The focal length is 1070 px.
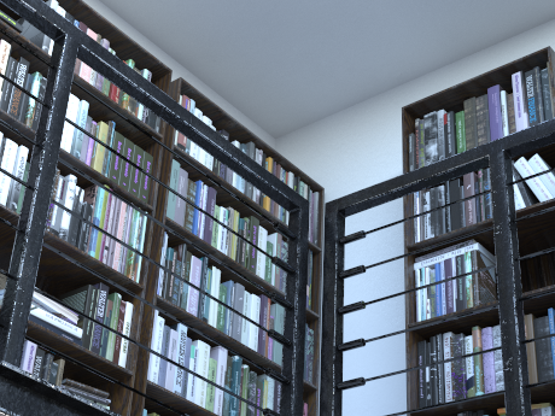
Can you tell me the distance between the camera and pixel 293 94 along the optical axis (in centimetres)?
441

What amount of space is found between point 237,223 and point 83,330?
0.91 meters

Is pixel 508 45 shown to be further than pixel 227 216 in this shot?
Yes

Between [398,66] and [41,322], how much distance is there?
195cm

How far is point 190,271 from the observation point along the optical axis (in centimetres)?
350

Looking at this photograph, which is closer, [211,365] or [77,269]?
[77,269]

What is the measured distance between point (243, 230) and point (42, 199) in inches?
67.9

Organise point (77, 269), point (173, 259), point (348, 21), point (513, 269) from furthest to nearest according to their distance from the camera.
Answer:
point (348, 21) > point (173, 259) > point (77, 269) > point (513, 269)

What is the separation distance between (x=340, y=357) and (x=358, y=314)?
125 cm

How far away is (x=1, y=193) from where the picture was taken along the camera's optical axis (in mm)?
2940

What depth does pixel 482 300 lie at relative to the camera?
3318mm

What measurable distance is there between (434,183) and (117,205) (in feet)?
3.44

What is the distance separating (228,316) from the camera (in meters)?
3.58

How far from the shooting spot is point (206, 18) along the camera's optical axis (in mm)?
4046

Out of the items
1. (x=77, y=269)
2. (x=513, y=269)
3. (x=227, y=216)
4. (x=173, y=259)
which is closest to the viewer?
(x=513, y=269)

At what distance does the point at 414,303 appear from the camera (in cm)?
346

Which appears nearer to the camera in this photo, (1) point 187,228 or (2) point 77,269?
(2) point 77,269

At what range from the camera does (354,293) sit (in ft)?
13.1

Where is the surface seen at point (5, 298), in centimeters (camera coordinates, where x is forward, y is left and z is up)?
(199, 52, -17)

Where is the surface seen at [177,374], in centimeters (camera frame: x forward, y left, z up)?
(328, 31, -52)

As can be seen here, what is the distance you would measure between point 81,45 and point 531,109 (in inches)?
67.0

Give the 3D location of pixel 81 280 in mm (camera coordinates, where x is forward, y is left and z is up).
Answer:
(3217, 597, -221)

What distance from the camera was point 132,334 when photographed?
3182 millimetres
